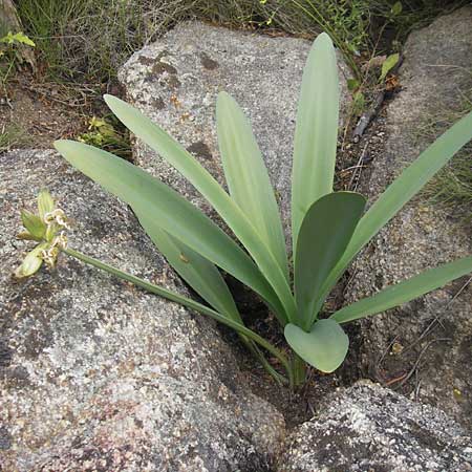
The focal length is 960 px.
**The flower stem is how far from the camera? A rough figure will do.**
From where the picture was taken, the flower stem is about 144 centimetres away.

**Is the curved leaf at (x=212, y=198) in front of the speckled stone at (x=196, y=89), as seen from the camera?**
Yes.

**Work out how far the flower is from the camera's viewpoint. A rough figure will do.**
The camera's distance to the flower comes out to 136 centimetres.

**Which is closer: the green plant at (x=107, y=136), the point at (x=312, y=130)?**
Between the point at (x=312, y=130) and the green plant at (x=107, y=136), the nearer to the camera turns out to be the point at (x=312, y=130).

